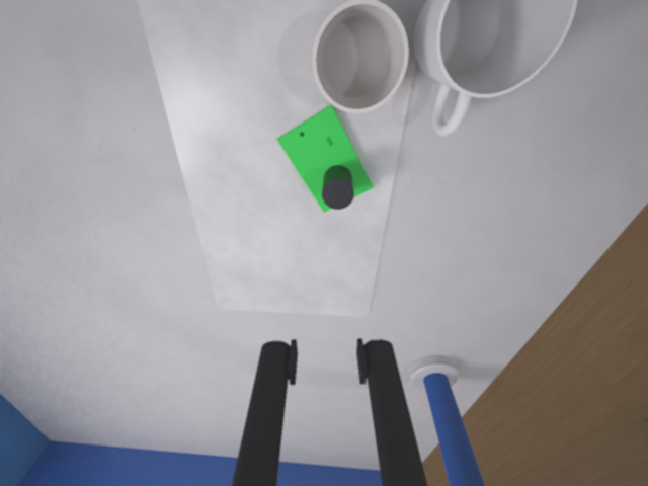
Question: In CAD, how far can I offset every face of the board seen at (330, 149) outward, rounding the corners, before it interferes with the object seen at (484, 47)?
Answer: around 0.081 m

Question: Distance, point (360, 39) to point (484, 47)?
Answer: around 0.113 m

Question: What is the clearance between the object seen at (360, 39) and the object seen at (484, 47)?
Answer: around 0.014 m

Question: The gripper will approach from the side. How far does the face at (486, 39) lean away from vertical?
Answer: around 90°

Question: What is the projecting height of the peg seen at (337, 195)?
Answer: around 0.043 m

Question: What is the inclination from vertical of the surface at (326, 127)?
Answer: around 90°

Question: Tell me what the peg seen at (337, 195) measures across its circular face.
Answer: around 0.034 m

